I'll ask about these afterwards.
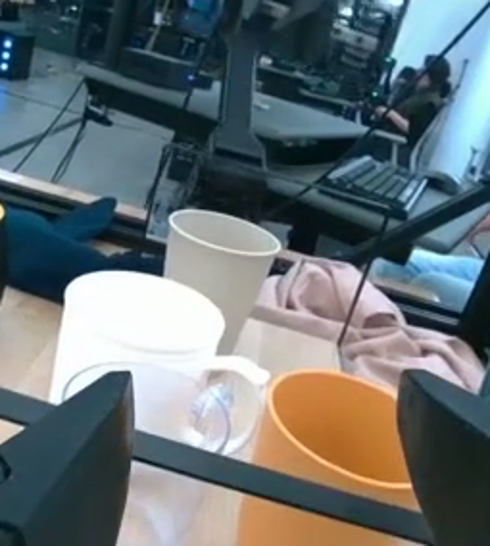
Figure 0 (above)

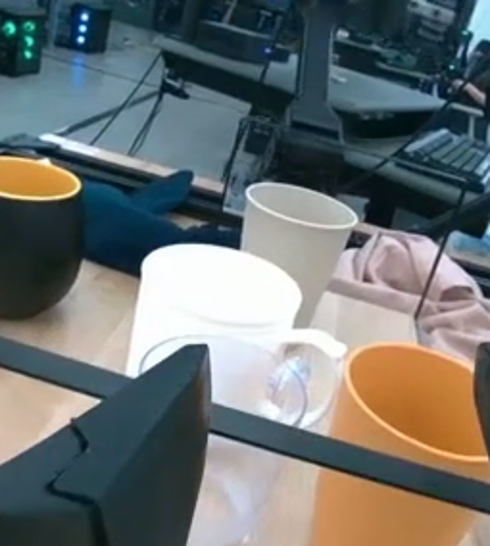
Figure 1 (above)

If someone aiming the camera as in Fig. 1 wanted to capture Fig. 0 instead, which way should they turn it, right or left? Right
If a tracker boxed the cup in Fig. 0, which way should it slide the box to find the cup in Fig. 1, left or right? Right
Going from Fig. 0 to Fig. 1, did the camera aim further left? Yes
